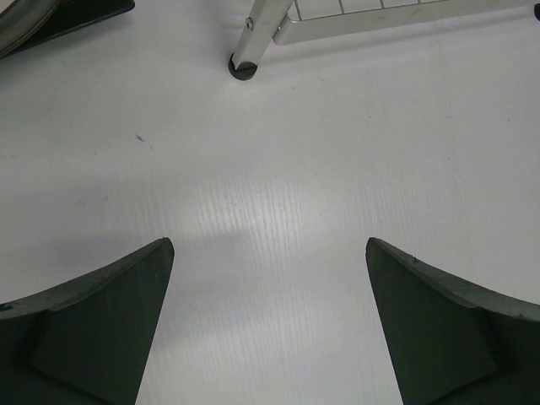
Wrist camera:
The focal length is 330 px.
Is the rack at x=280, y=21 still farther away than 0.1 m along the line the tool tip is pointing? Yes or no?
Yes
